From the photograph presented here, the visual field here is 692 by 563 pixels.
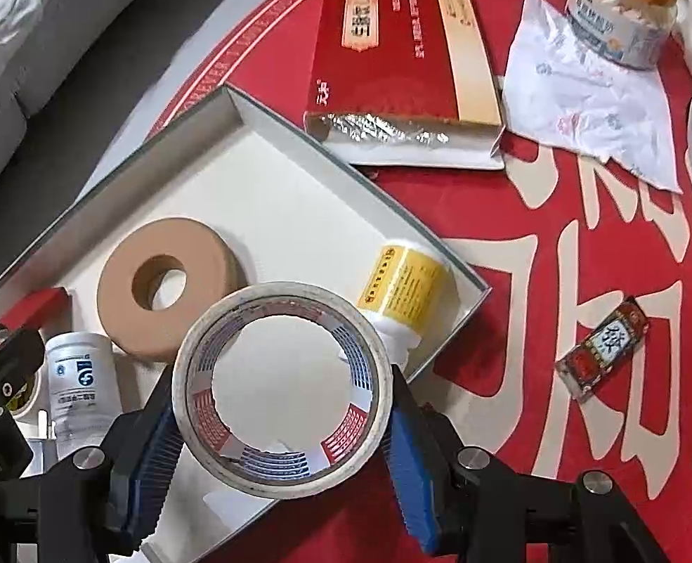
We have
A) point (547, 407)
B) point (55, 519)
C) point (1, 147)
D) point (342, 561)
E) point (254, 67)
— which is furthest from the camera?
point (1, 147)

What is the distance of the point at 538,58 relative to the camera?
0.935 ft

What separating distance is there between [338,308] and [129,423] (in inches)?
2.15

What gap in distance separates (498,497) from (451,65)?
0.274m

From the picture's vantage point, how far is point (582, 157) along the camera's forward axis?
26.0 cm

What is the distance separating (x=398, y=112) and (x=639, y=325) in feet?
0.630

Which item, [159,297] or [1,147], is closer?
[159,297]

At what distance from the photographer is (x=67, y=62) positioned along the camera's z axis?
0.735 meters

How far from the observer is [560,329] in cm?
22.0

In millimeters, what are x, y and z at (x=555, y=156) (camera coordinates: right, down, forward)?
(144, -81, 261)

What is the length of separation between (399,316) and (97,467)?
0.470 feet

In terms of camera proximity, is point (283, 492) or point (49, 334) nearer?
point (283, 492)

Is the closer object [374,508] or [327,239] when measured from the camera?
[374,508]

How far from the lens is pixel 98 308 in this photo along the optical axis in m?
0.214

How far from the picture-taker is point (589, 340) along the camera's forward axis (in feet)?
0.677

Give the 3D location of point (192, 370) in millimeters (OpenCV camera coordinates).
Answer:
(-34, 21, 92)

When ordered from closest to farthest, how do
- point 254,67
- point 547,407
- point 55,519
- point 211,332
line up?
point 55,519
point 211,332
point 547,407
point 254,67

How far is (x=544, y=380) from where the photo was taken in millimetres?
210

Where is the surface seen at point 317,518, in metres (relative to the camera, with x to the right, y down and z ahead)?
(-0.010, 0.117, 0.191)

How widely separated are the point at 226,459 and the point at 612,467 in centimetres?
20.9

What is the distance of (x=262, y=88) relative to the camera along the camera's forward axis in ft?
0.975

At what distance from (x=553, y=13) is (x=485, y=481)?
40.1 centimetres

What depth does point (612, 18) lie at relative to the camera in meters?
0.259
